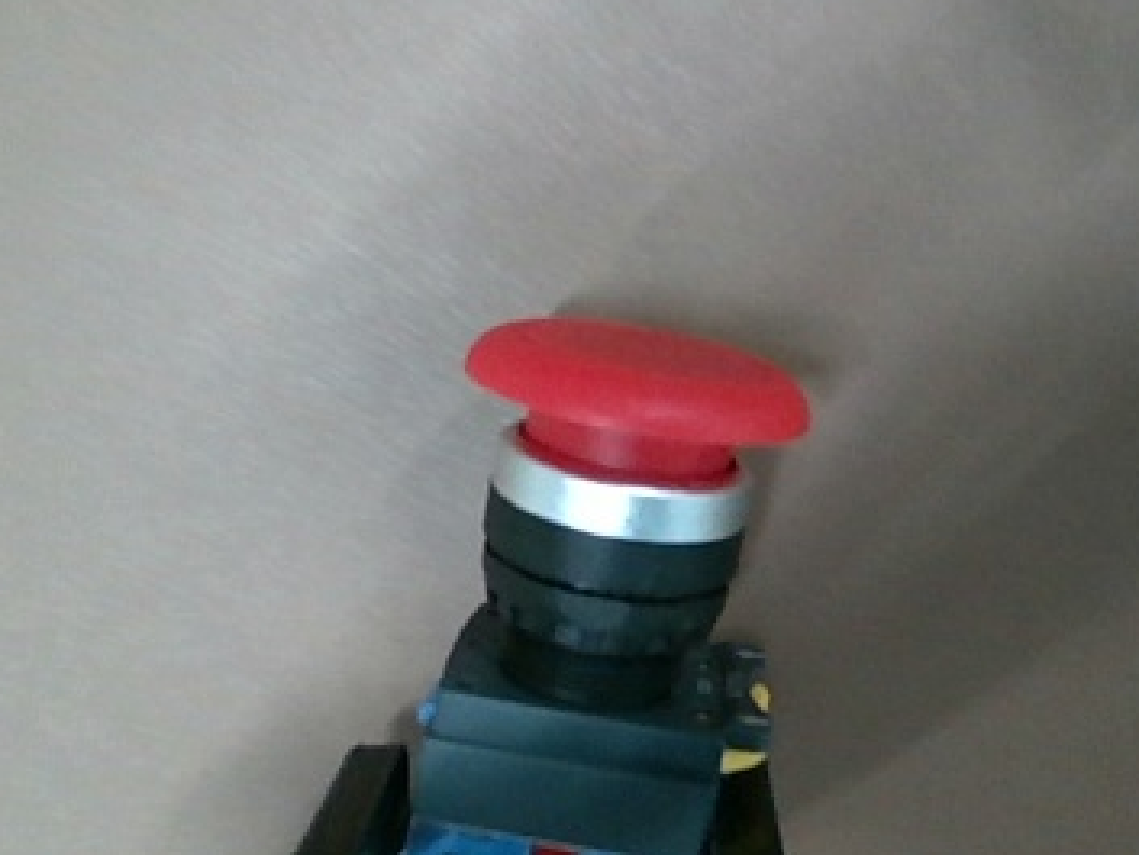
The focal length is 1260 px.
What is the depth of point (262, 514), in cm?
16.9
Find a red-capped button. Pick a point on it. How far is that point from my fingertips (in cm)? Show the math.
Where the fingertips would meet: pixel (551, 819), depth ≈ 16.4 cm
Red-capped button: pixel (643, 404), depth ≈ 12.8 cm
Ahead = object depth - fingertip depth = 12.8 - 16.4 = -3.6 cm
Right of the fingertips ≈ 1.2 cm
Down from the fingertips ≈ -5.6 cm
Total distance = sqrt(ahead^2 + right^2 + down^2) = sqrt((-3.6)^2 + 1.2^2 + (-5.6)^2) = 6.8 cm
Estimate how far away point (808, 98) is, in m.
0.16
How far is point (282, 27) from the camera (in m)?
0.16
